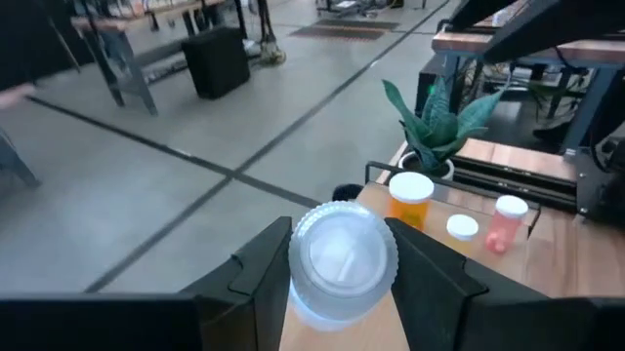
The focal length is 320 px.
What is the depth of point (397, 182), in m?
0.337
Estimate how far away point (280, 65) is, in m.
3.881
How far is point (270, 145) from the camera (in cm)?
247.2
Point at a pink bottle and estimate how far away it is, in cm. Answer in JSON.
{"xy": [511, 206], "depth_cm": 30.1}
